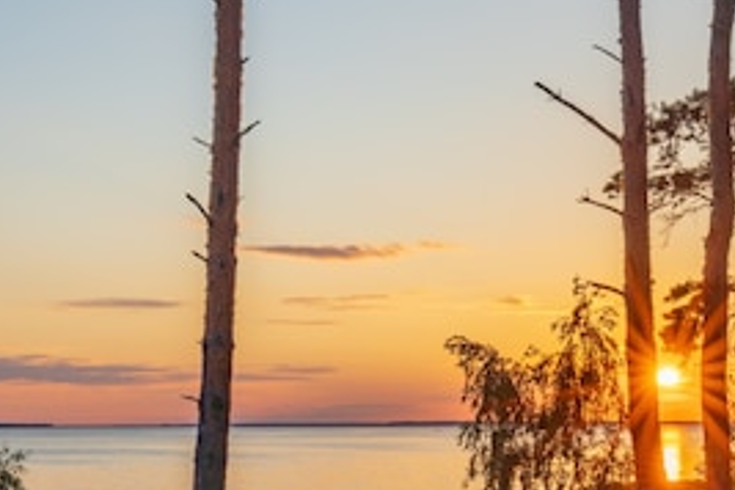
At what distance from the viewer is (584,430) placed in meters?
23.4

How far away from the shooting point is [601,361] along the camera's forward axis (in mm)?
23776

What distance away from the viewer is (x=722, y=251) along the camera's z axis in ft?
46.0

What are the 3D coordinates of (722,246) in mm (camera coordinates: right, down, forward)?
(3513, 12, 14061)

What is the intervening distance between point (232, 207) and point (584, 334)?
10.1 m

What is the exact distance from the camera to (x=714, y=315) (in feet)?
45.0

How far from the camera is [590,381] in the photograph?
23598 mm

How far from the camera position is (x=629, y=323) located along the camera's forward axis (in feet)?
44.4

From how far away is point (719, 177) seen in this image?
46.7ft

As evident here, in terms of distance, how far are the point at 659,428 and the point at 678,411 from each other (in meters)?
15.4

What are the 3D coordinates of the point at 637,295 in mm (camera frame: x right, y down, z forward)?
(2559, 481, 13503)

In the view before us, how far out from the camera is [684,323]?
27.2 metres

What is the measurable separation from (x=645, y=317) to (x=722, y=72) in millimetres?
2724

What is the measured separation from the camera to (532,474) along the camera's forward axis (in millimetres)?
23349

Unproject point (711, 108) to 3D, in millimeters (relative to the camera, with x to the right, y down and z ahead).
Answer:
(3502, -1387, 14431)
